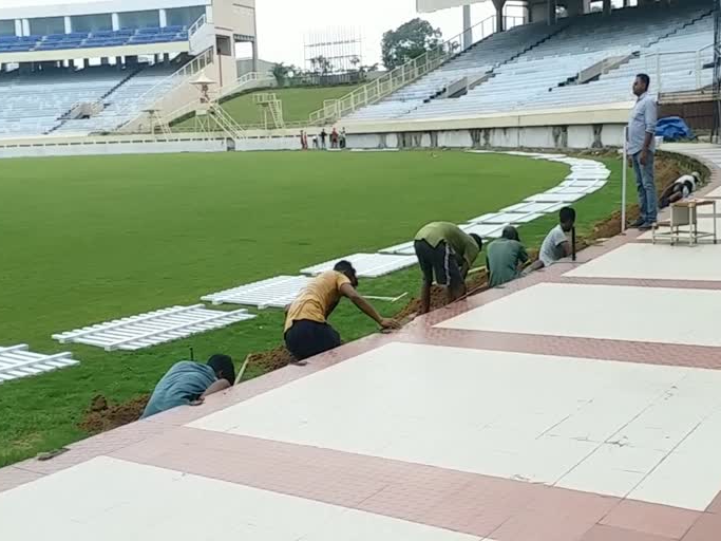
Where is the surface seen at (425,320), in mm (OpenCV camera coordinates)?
(532, 408, 7888)

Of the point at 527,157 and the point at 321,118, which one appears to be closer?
the point at 527,157

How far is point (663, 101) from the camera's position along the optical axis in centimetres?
3118

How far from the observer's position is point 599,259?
10.4 m

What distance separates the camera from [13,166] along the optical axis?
41210mm

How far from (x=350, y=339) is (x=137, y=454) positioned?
3446mm

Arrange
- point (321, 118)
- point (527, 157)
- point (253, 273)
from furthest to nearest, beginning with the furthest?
point (321, 118)
point (527, 157)
point (253, 273)

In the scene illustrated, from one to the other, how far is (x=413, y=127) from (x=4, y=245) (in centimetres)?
2984

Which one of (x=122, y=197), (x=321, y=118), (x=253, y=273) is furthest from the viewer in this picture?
(x=321, y=118)

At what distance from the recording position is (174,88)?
6584 centimetres

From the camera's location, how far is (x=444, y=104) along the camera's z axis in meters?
47.1

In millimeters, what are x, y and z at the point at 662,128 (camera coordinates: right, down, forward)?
(8854, -4164, 28477)

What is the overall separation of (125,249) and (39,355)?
6.29 meters

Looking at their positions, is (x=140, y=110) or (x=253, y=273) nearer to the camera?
(x=253, y=273)

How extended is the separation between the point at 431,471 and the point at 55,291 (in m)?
7.54

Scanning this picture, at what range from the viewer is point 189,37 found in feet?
233

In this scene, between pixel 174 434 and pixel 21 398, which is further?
pixel 21 398

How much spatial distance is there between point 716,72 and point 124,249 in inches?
776

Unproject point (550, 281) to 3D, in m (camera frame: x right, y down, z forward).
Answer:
(1.83, 0.11, 9.35)

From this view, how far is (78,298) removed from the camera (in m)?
10.5

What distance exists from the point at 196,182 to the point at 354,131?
69.1 ft

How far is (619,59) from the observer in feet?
137

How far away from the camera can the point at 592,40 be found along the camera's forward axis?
48469mm
